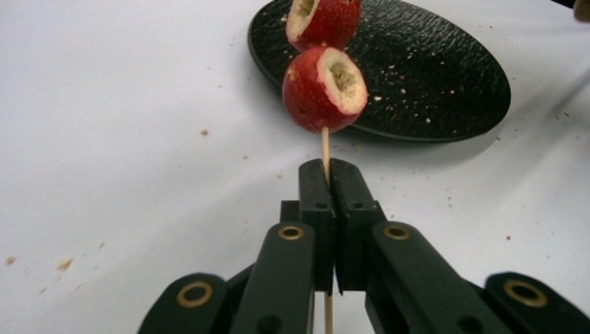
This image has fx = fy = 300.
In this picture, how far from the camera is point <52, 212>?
Its depth is about 14.5 cm.
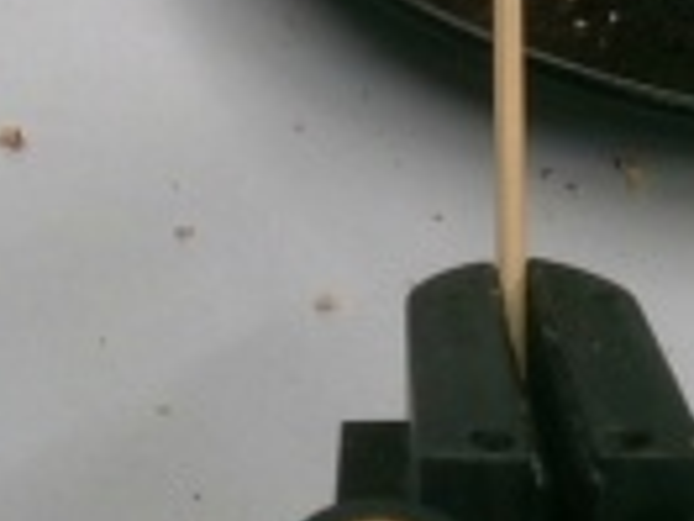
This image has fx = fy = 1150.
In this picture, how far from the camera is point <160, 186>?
Its depth is about 17.5 cm.
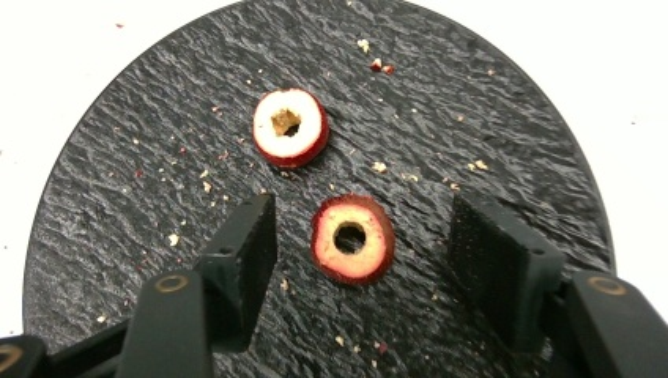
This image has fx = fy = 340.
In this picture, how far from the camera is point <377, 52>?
Its depth is about 13.8 cm.
